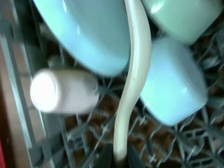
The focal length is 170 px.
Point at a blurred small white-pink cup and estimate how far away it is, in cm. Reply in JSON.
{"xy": [62, 90], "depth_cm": 21.9}
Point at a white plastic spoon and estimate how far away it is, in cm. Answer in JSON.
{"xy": [133, 85], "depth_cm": 8.0}
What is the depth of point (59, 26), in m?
0.145
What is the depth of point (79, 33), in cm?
15.1
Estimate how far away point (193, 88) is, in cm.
18.9
